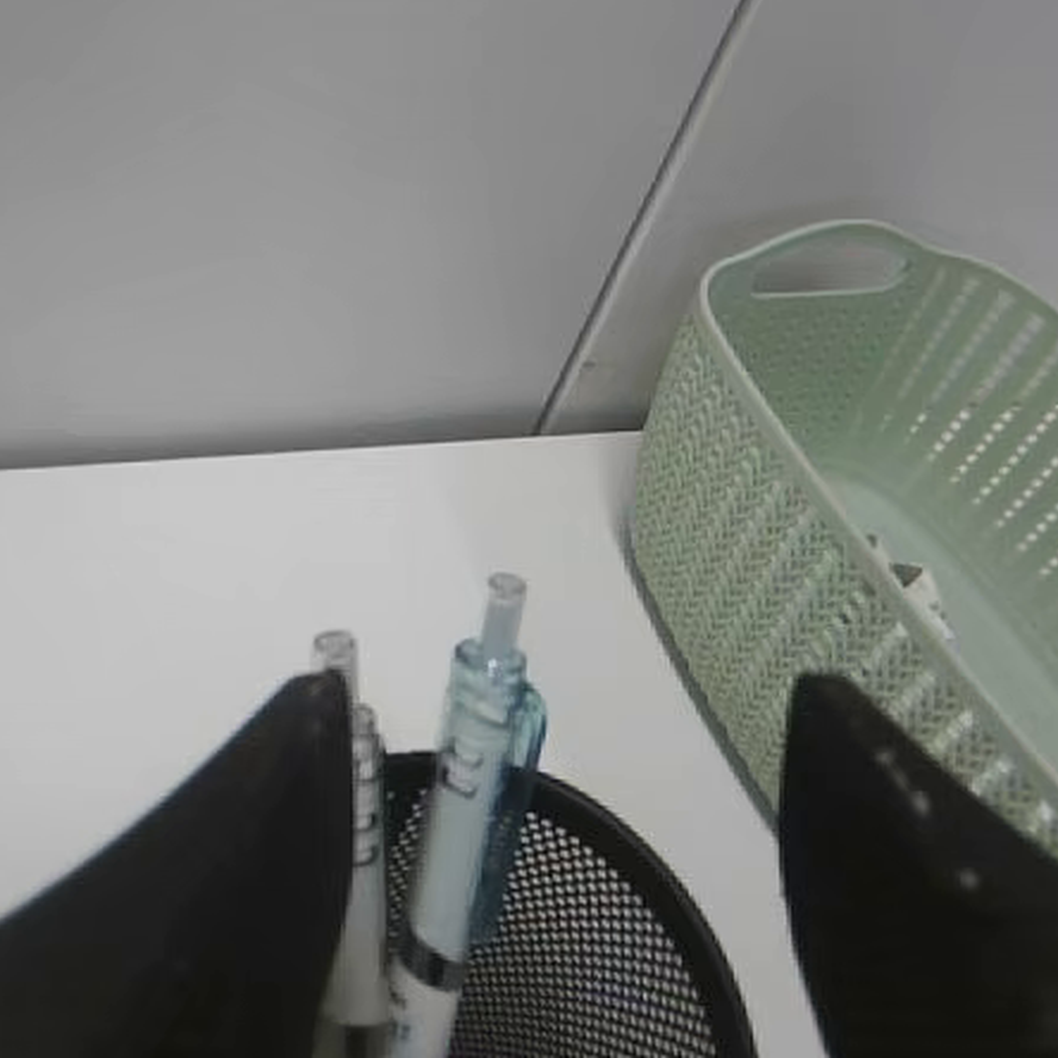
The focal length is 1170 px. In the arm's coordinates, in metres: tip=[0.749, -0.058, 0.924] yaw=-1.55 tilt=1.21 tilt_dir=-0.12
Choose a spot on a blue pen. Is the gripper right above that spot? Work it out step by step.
Blue pen: pixel (475, 782)
Where the gripper would land: (386, 1004)
Offset right in the picture ≈ 0.001 m
Offset up in the picture ≈ 0.016 m
Picture right, in the arm's axes = (cos(yaw), sin(yaw)) = (cos(-1.55), sin(-1.55)) = (0.021, -1.000)
Picture up, in the arm's axes = (-sin(yaw), cos(yaw)) = (1.000, 0.021)
Move = offset right * picture right + offset up * picture up = 0.001 * (0.021, -1.000) + 0.016 * (1.000, 0.021) = (0.016, -0.001) m
New position = tip + move = (0.749, -0.058) + (0.016, -0.001) = (0.765, -0.059) m
Length of the move = sqrt(0.016^2 + (-0.001)^2) = 0.016 m
Lined up (within 0.02 m)? 0.016 < 0.02, so yes
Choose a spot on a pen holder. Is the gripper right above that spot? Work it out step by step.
Pen holder: pixel (666, 928)
Where the gripper would land: (386, 1004)
Offset right in the picture ≈ 0.039 m
Offset up in the picture ≈ 0.013 m
Picture right, in the arm's axes = (cos(yaw), sin(yaw)) = (cos(-1.55), sin(-1.55)) = (0.021, -1.000)
Picture up, in the arm's axes = (-sin(yaw), cos(yaw)) = (1.000, 0.021)
Move = offset right * picture right + offset up * picture up = 0.039 * (0.021, -1.000) + 0.013 * (1.000, 0.021) = (0.014, -0.039) m
New position = tip + move = (0.749, -0.058) + (0.014, -0.039) = (0.763, -0.097) m
Length of the move = sqrt(0.014^2 + (-0.039)^2) = 0.041 m
Lined up (within 0.02 m)? 0.041 >= 0.02, so no
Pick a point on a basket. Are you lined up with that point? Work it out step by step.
Basket: pixel (901, 487)
Where the gripper would land: (386, 1004)
Offset right in the picture ≈ 0.184 m
Offset up in the picture ≈ 0.228 m
Picture right, in the arm's axes = (cos(yaw), sin(yaw)) = (cos(-1.55), sin(-1.55)) = (0.021, -1.000)
Picture up, in the arm's axes = (-sin(yaw), cos(yaw)) = (1.000, 0.021)
Move = offset right * picture right + offset up * picture up = 0.184 * (0.021, -1.000) + 0.228 * (1.000, 0.021) = (0.232, -0.179) m
New position = tip + move = (0.749, -0.058) + (0.232, -0.179) = (0.981, -0.237) m
Length of the move = sqrt(0.232^2 + (-0.179)^2) = 0.293 m
Lined up (within 0.02 m)? 0.293 >= 0.02, so no
